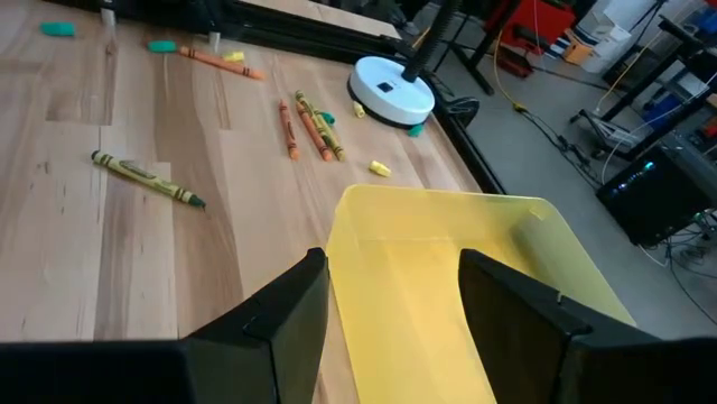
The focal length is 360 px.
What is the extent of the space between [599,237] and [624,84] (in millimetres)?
2629

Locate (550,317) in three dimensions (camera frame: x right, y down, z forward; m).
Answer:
(0.034, 0.021, 0.066)

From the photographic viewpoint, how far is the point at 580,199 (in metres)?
2.489

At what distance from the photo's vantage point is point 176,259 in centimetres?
26.0

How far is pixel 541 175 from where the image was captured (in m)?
2.476

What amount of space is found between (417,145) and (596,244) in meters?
2.198

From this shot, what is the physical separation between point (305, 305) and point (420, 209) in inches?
10.55

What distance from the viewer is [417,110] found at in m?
0.487

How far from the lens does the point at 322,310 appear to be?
0.091m

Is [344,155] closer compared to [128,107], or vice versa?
[128,107]

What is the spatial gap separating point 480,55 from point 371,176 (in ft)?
10.272

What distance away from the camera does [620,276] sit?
2082mm

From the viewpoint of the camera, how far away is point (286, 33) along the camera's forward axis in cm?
50.4

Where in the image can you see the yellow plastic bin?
(449, 279)

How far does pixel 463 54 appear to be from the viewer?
3189 millimetres

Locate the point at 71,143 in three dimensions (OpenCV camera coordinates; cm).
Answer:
(-23.3, -4.6, 28.4)

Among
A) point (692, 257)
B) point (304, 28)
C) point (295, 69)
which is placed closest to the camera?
point (295, 69)

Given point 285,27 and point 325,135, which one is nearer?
point 325,135
